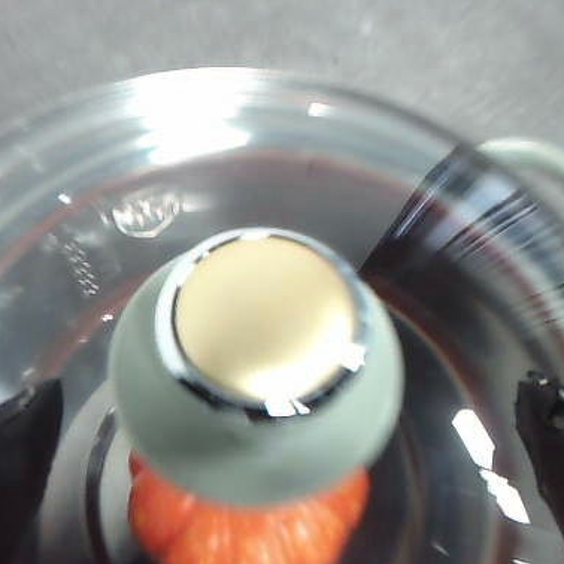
does the pumpkin near (246, 552) fall within 20 cm of gripper tips
(a) No
(b) Yes
=> b
